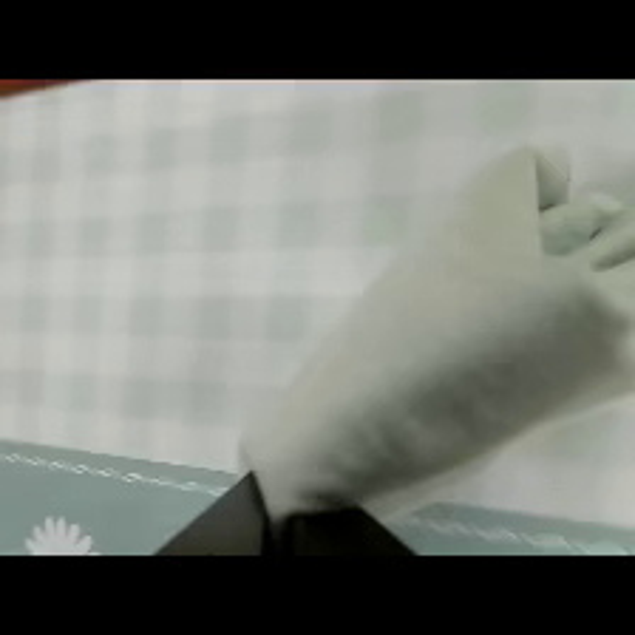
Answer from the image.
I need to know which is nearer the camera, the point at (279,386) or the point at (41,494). point at (279,386)
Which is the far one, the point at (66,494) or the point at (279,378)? point at (66,494)
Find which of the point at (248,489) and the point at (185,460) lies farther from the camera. point at (185,460)
